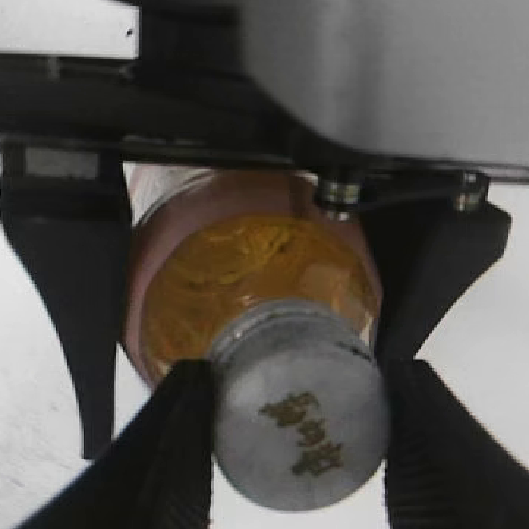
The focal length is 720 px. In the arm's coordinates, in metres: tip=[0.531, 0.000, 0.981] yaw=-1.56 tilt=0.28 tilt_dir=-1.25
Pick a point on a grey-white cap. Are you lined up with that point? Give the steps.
Grey-white cap: at (301, 408)
Going straight down, the gripper lands at: (303, 418)
Error right in the image ~ -0.003 m
Error up in the image ~ 0.008 m
Image right, in the arm's axes = (cos(yaw), sin(yaw)) = (cos(-1.56), sin(-1.56)) = (0.011, -1.000)
Image up, in the arm's axes = (-sin(yaw), cos(yaw)) = (1.000, 0.011)
Move = error right * image right + error up * image up = -0.003 * (0.011, -1.000) + 0.008 * (1.000, 0.011) = (0.008, 0.003) m
Goal = tip + move = (0.531, 0.000) + (0.008, 0.003) = (0.539, 0.003) m
Distance to move = sqrt(0.008**2 + 0.003**2) = 0.009 m
Lined up (within 0.02 m)? 0.009 < 0.02, so yes
